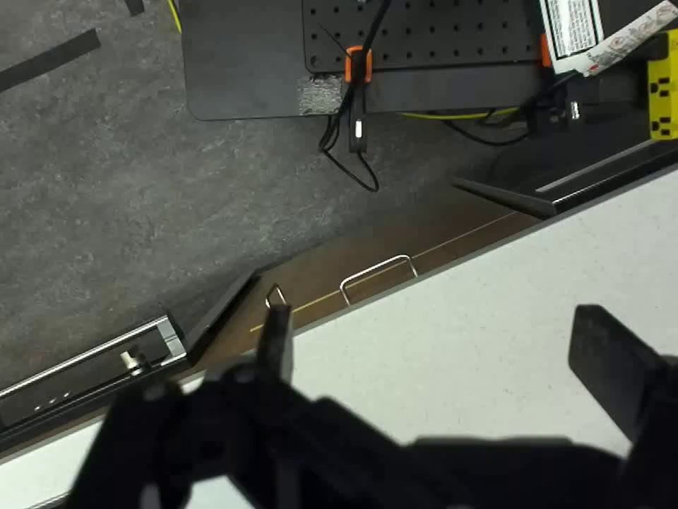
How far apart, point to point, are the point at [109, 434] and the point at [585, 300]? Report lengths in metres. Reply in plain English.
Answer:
distance from the point at [109, 434] to the point at [585, 300] is roughly 0.60 m
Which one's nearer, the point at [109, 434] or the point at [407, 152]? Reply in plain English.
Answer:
Between the point at [109, 434] and the point at [407, 152], the one closer to the camera is the point at [109, 434].
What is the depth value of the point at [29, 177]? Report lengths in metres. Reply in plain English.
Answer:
The depth of the point at [29, 177] is 1.60 m.
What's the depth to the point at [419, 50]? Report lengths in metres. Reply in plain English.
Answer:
From the lens, the point at [419, 50] is about 0.57 m away.
